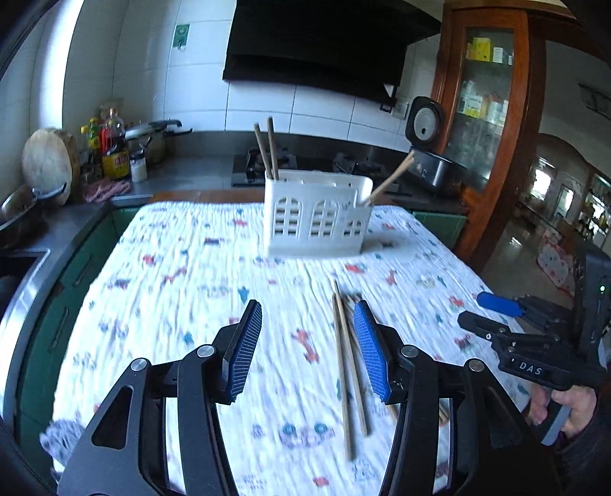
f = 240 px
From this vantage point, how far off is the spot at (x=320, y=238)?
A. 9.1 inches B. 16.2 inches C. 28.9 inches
B. 16.2 inches
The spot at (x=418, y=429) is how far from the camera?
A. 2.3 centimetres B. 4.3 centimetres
B. 4.3 centimetres
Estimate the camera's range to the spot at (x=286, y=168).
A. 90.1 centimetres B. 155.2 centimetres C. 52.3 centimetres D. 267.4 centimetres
A. 90.1 centimetres
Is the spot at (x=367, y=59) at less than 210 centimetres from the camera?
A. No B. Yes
B. Yes
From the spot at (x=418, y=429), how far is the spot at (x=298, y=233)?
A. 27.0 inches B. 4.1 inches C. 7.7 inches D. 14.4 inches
D. 14.4 inches
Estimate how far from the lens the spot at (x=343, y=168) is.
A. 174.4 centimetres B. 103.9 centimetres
B. 103.9 centimetres
